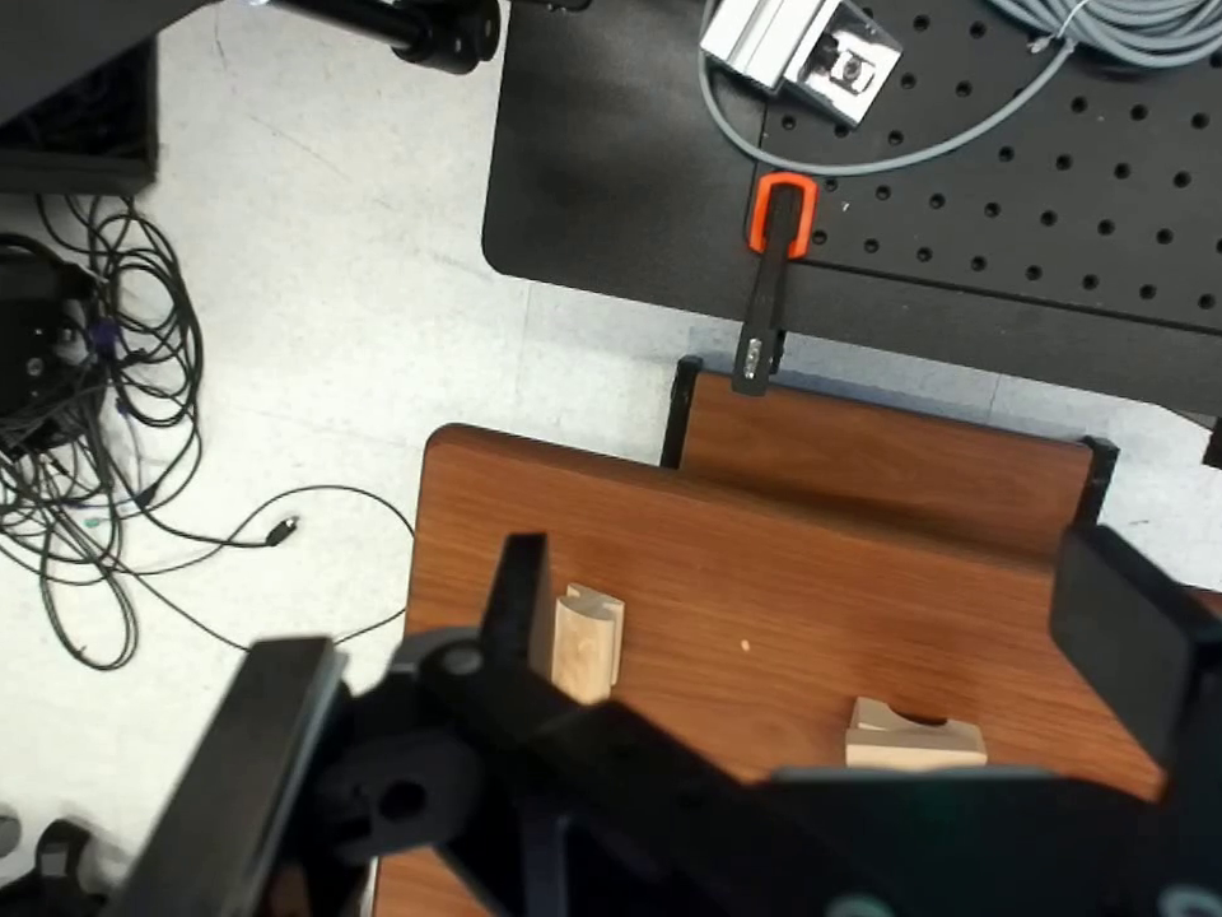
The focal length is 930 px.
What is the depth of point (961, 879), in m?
0.084
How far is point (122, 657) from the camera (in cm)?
156.7
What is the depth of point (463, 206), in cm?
125.3
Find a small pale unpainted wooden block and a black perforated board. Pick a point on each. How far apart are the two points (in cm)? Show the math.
Small pale unpainted wooden block: pixel (895, 743), depth ~ 44.6 cm
Black perforated board: pixel (1115, 208), depth ~ 43.5 cm
Gap across the image ~ 27.2 cm
Depth gap = 44.6 - 43.5 = 1.1 cm
Total distance = sqrt(gap across the image**2 + depth gap**2) = sqrt(27.2**2 + 1.1**2) = 27.2 cm
